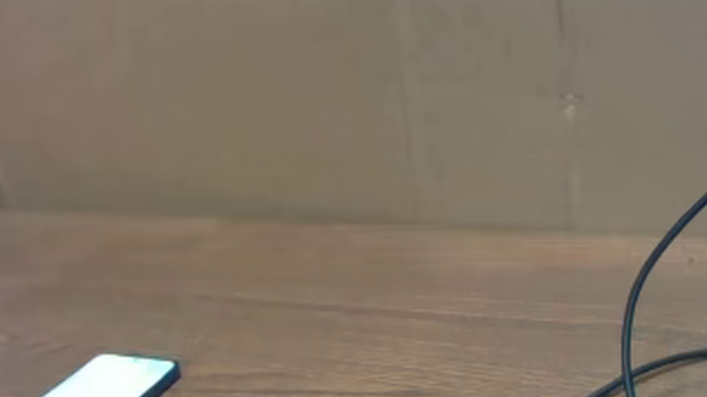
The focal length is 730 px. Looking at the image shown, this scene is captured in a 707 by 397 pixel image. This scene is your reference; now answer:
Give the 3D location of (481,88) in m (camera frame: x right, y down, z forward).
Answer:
(0.111, -0.094, 0.628)

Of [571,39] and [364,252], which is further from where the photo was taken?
[364,252]

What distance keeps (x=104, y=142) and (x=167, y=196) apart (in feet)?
0.335

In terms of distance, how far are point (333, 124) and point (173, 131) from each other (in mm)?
213

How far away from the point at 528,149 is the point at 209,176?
37.4 centimetres

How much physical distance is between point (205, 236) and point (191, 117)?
0.441 feet

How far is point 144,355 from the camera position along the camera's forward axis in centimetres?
54.9

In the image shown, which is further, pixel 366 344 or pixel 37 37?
pixel 37 37

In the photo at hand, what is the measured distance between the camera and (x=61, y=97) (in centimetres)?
92.3

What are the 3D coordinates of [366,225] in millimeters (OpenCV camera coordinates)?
(15, 27, 725)

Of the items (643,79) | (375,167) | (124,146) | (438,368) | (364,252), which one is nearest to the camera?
(438,368)

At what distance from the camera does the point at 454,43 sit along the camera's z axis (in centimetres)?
62.7

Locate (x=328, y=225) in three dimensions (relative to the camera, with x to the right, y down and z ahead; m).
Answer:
(-0.023, 0.028, 0.743)

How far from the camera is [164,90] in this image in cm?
82.5

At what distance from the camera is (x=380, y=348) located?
498mm

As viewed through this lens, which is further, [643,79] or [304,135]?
[304,135]

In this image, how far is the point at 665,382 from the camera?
40.2 centimetres

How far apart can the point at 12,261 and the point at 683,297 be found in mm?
659

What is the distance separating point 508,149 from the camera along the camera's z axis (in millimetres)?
635

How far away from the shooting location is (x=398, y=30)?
0.649 meters

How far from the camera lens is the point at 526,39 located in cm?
59.3

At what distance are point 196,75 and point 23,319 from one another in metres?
0.296

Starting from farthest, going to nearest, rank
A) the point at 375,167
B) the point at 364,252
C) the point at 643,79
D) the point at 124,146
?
the point at 124,146 → the point at 375,167 → the point at 364,252 → the point at 643,79
